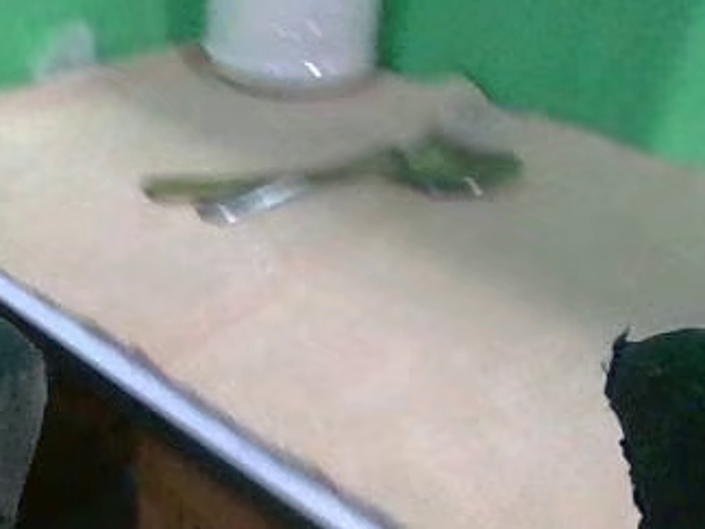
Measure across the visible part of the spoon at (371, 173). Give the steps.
Real size ~ 19.6 cm
Endpoints: (149, 197), (517, 158)
Size in the image = sqrt((517 - 149)**2 + (197 - 158)**2) = 370 px
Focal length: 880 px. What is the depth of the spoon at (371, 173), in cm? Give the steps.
Distance from the camera = focal length * real size / size in the image = 880 * 19.6 / 370 = 46.6 cm
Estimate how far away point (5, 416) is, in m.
0.09
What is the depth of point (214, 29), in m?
0.54
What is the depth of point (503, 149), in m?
0.49
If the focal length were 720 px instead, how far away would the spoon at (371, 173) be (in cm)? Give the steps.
Distance from the camera = focal length * real size / size in the image = 720 * 19.6 / 370 = 38.1 cm
